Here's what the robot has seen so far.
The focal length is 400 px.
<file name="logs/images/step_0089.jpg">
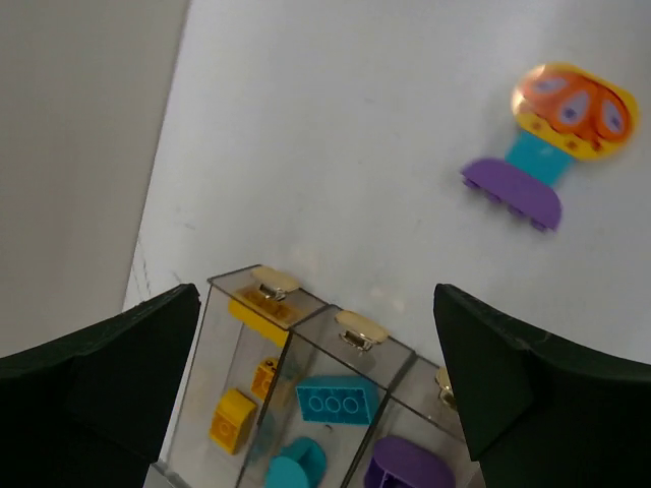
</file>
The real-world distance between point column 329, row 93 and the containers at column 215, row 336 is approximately 23.0cm.
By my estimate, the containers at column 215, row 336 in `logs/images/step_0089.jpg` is 35.8cm from the camera.
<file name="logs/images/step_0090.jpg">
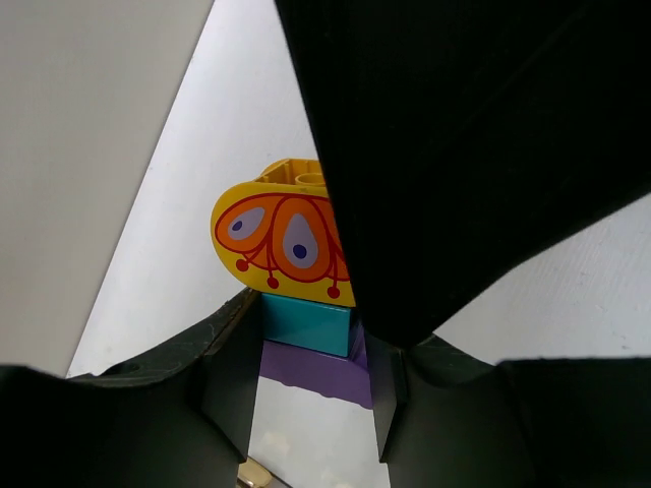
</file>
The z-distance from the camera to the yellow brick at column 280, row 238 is 12.2cm.
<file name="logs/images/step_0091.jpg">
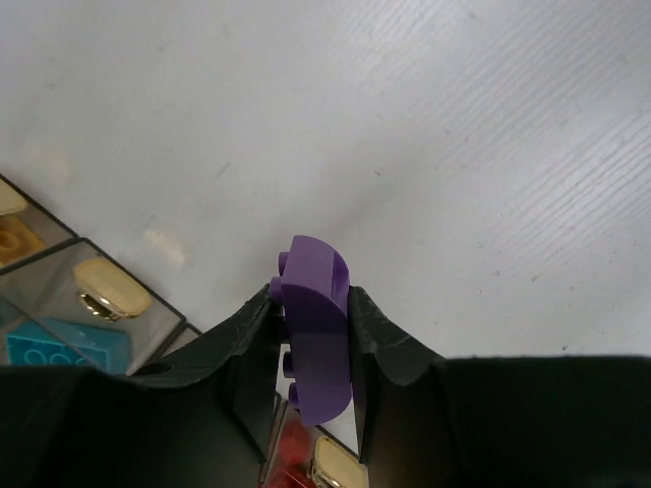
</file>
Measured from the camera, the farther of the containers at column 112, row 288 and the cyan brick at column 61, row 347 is the cyan brick.
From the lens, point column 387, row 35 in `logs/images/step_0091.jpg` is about 18.3cm away.
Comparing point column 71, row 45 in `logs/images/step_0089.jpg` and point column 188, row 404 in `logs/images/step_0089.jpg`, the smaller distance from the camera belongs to point column 71, row 45 in `logs/images/step_0089.jpg`.
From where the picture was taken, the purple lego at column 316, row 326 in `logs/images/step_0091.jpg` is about 12.5cm away.
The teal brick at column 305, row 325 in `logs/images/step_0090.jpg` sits 13.4cm from the camera.
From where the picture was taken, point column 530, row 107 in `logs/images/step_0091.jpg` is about 18.7cm away.
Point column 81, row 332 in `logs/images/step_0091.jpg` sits 23.7cm from the camera.
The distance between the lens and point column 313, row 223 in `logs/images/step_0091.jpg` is 21.7cm.
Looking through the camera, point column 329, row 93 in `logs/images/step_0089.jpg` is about 30.6cm away.
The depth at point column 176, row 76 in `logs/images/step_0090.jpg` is 43.8cm.
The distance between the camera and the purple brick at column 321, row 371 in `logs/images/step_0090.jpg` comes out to 14.2cm.
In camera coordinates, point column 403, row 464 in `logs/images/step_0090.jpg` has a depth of 7.0cm.
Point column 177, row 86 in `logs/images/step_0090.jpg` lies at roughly 44.5cm from the camera.
